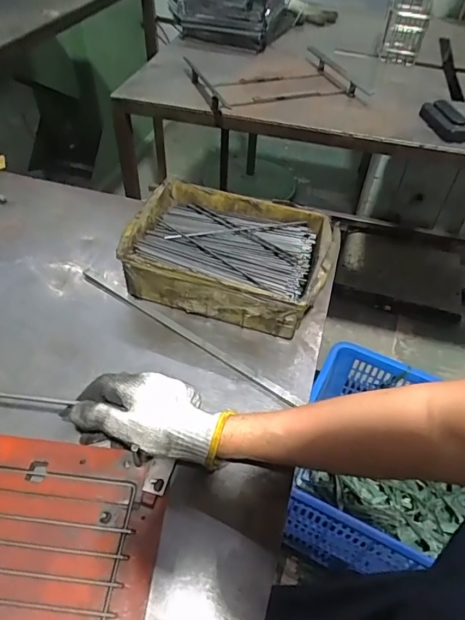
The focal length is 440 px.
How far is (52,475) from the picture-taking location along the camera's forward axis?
41.0 cm

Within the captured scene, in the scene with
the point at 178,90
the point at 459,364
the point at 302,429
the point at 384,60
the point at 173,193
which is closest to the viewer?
the point at 302,429

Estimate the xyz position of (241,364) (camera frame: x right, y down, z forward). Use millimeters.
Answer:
(11, 64, 513)

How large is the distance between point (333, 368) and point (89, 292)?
711 mm

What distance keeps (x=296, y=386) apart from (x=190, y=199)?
312 millimetres

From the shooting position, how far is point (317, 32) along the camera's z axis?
108.0 centimetres

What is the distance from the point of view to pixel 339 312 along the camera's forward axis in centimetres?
150.8

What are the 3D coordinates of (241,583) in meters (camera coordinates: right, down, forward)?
(0.008, 0.234, 0.375)

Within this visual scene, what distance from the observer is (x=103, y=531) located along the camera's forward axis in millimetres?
380

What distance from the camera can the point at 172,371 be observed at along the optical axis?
50.4 cm

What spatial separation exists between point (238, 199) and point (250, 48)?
21.53 inches

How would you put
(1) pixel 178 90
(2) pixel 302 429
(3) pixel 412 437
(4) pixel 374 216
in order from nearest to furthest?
1. (3) pixel 412 437
2. (2) pixel 302 429
3. (1) pixel 178 90
4. (4) pixel 374 216

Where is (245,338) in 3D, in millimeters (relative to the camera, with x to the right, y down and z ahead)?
(16, 35, 539)

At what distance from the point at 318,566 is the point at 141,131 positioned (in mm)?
2047

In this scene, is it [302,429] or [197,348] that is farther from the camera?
[197,348]

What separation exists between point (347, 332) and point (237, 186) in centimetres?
99.2

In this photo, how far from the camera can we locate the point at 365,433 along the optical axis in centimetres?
36.7

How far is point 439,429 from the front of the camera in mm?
337

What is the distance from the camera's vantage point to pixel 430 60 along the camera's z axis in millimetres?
965

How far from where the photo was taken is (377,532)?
78.3 cm

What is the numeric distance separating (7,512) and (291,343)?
1.124 feet

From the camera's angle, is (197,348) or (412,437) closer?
(412,437)
